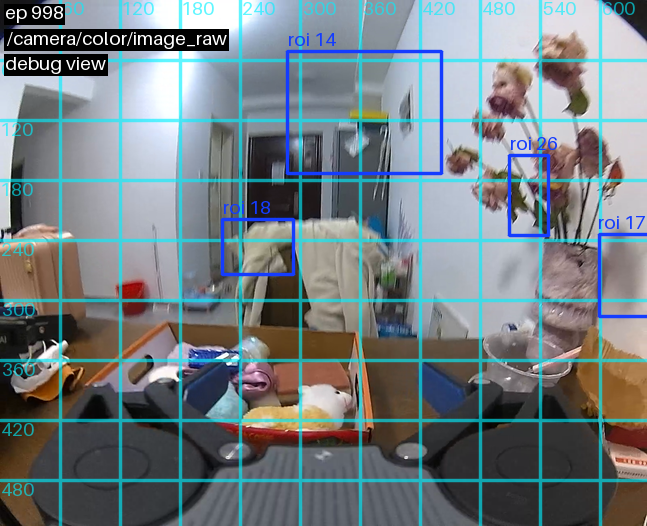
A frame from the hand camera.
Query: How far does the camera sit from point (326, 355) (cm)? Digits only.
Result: 46.8
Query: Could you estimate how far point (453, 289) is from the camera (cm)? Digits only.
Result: 120.5
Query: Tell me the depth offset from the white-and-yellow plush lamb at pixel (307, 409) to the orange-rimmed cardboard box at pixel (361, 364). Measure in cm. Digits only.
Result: 6.5
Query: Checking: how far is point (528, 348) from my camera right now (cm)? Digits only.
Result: 40.6
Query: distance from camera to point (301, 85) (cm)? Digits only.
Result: 341.4
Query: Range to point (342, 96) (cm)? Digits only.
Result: 374.0
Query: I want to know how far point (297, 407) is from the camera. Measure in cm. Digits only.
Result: 30.5
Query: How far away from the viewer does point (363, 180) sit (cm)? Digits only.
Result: 280.4
